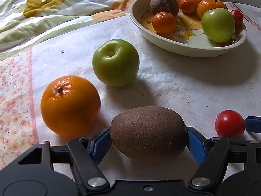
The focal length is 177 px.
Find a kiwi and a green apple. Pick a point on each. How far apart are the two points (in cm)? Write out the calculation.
Kiwi: at (149, 131), depth ≈ 12.5 cm
Green apple: at (115, 62), depth ≈ 17.6 cm
Difference across the image ≈ 6.8 cm
Depth difference = 17.6 - 12.5 = 5.1 cm
Total distance = √(difference across the image² + depth difference²) = √(6.8² + 5.1²) = 8.5 cm
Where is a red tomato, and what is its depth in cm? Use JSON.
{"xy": [229, 123], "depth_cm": 15.9}
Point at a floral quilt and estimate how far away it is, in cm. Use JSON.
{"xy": [41, 9], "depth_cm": 64.5}
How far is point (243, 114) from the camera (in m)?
0.191
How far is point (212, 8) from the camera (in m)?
0.265
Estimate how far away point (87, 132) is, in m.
0.168
